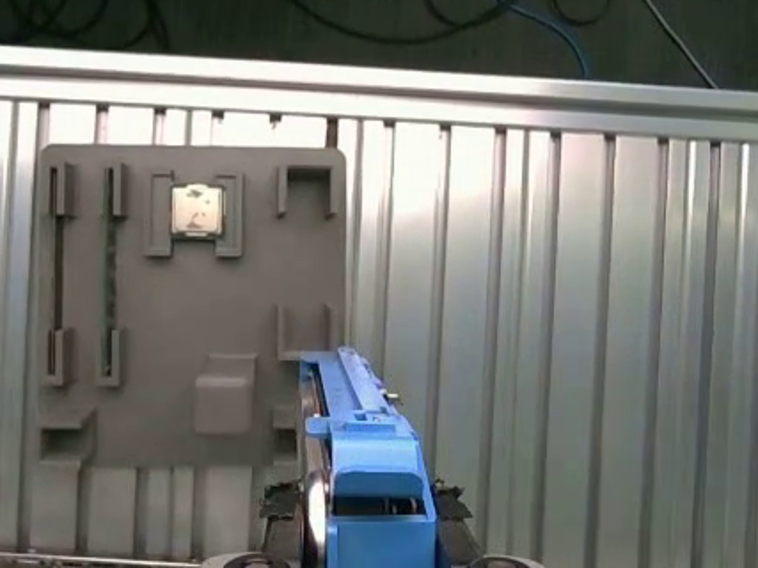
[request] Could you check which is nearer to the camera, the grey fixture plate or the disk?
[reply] the disk
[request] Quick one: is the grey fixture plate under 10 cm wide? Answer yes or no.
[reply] no
